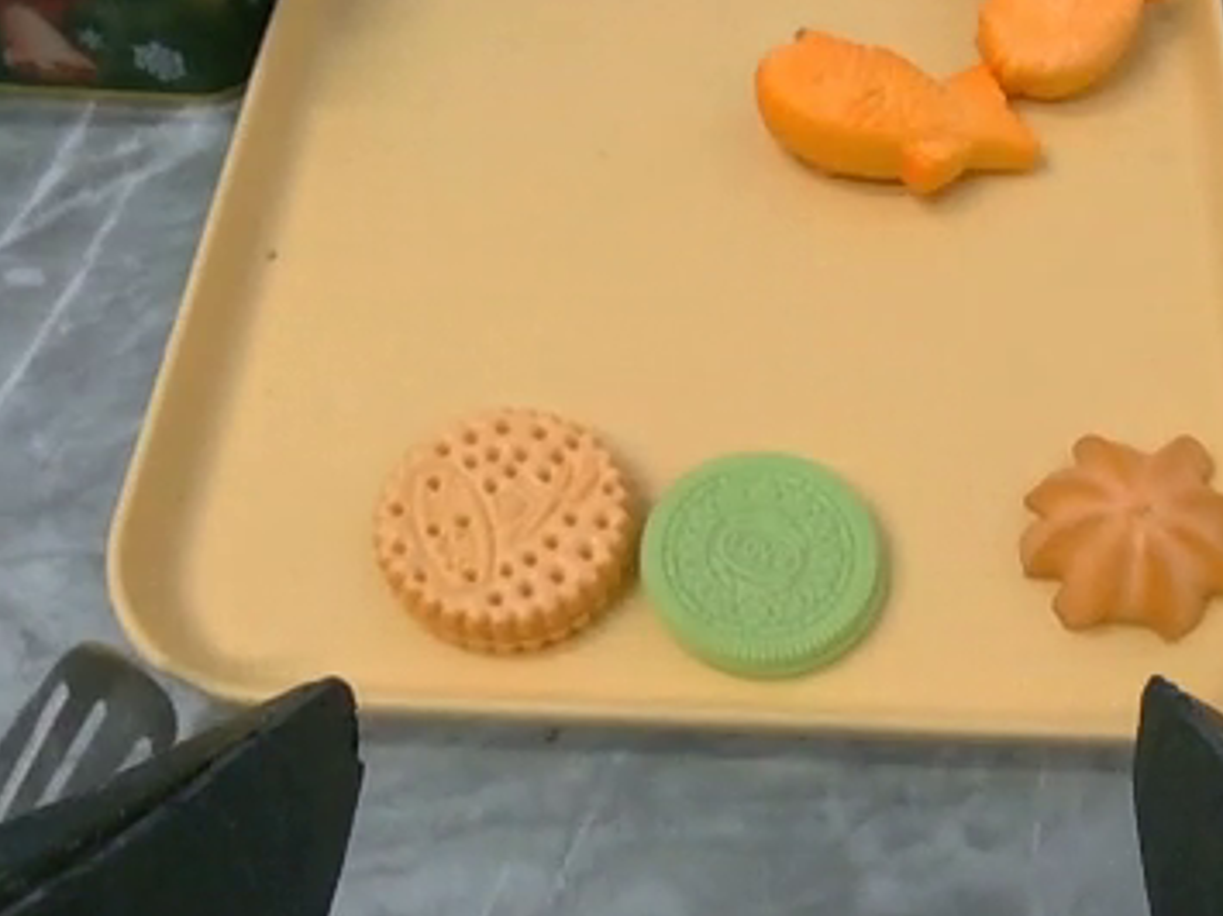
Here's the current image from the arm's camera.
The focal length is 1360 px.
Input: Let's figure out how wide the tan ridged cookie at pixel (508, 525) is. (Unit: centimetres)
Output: 4.7
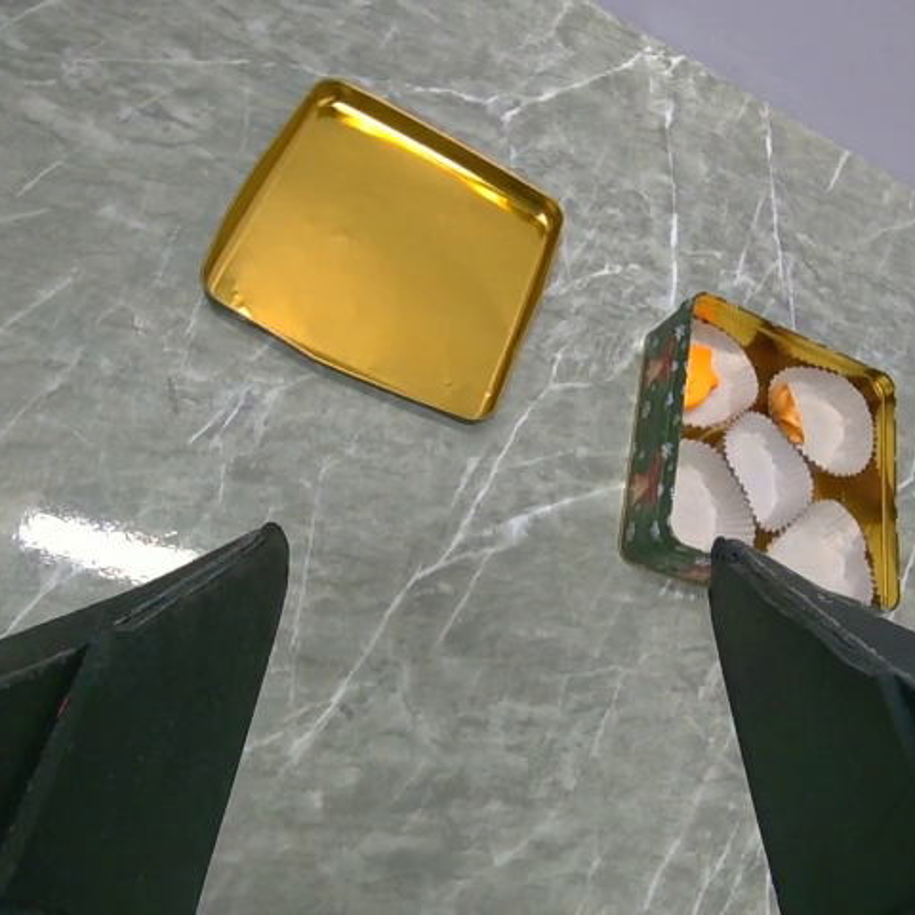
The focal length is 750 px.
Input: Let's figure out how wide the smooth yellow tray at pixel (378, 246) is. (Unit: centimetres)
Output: 18.2
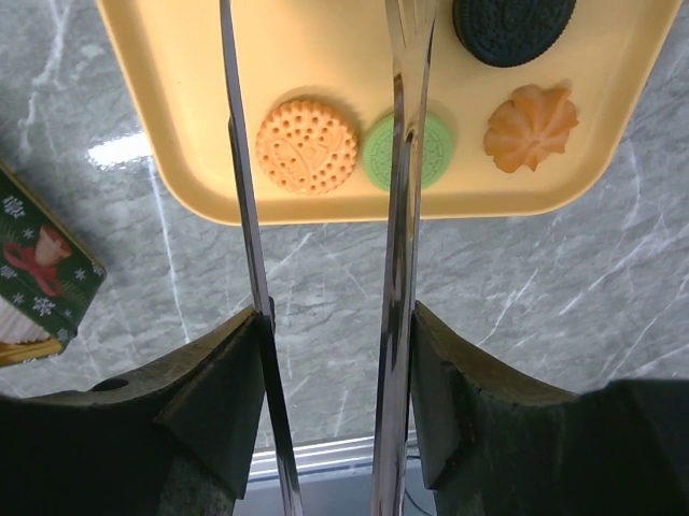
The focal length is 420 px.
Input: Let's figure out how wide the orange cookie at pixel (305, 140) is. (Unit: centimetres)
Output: 4.7
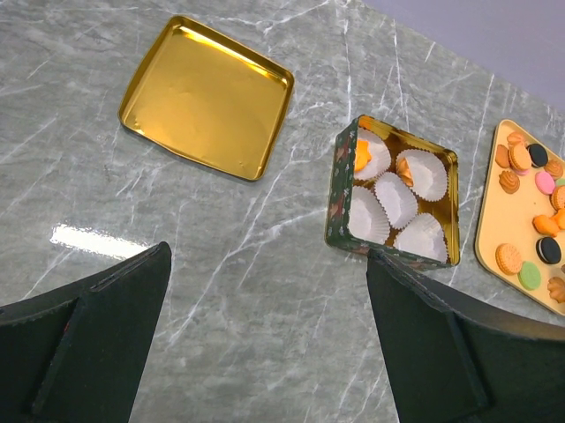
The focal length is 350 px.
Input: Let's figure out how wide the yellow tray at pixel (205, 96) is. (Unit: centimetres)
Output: 18.3
